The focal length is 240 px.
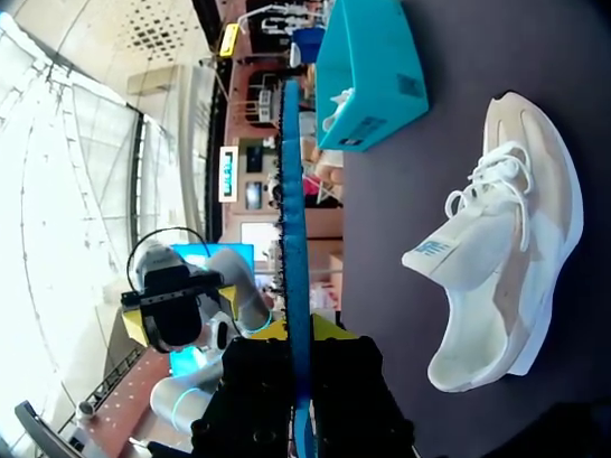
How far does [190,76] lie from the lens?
16.275 ft

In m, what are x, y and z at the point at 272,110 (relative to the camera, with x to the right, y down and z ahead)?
(-0.749, -2.712, 4.876)

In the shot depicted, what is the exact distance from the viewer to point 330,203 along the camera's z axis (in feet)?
11.797

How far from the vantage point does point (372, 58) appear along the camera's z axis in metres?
0.305

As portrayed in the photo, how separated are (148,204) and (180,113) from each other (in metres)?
2.675

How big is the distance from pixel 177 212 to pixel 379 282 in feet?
21.019

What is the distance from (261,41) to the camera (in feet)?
15.816

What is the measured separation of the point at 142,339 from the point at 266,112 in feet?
18.280

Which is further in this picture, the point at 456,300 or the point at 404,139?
the point at 404,139

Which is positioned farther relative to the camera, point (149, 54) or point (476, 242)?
point (149, 54)

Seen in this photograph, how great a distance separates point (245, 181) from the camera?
6704 mm

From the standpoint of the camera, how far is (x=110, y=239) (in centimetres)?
440.7

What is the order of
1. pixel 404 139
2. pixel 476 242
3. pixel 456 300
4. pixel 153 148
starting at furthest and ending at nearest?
1. pixel 153 148
2. pixel 404 139
3. pixel 456 300
4. pixel 476 242

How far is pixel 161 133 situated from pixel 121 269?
12.584ft

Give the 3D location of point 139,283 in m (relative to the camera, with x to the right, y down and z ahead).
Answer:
(-0.260, 0.086, 0.296)

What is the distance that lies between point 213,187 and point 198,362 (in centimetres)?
633.5

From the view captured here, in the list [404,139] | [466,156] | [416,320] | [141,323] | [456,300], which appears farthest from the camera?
[404,139]

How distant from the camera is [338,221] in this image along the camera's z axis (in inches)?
127.30

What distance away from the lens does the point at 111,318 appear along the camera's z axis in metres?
3.961

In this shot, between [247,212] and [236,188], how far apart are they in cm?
78.8

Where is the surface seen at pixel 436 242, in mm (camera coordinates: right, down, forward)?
(88, 9, 140)

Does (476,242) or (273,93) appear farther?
(273,93)

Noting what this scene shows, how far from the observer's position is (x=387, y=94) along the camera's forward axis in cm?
31.6
